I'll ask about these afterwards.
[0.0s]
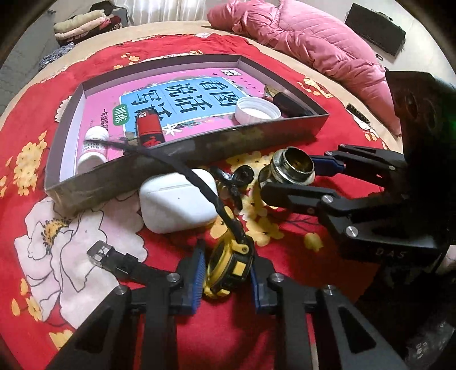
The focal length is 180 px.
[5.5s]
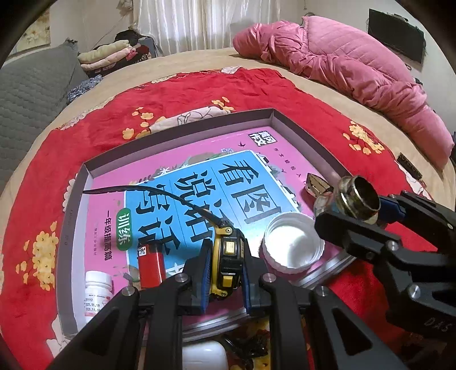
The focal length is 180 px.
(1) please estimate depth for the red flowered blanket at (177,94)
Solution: 34.4 cm.
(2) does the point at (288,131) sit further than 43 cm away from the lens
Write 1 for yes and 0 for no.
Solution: 0
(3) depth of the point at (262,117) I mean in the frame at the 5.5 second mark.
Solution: 24.4 cm.
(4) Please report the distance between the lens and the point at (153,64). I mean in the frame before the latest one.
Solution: 20.6 cm.
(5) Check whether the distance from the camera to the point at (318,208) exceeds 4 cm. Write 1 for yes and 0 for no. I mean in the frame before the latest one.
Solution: 1
